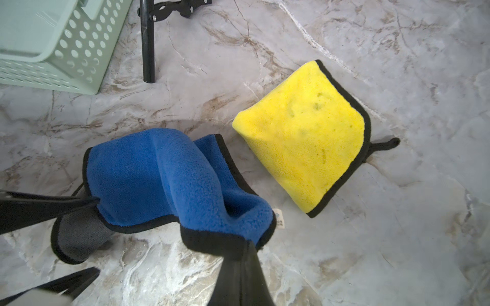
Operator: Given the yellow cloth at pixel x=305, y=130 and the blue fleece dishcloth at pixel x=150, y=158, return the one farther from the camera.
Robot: yellow cloth
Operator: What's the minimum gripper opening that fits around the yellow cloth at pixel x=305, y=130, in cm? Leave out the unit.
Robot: 14.5
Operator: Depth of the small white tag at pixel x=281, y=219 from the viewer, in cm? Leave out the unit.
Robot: 22.4
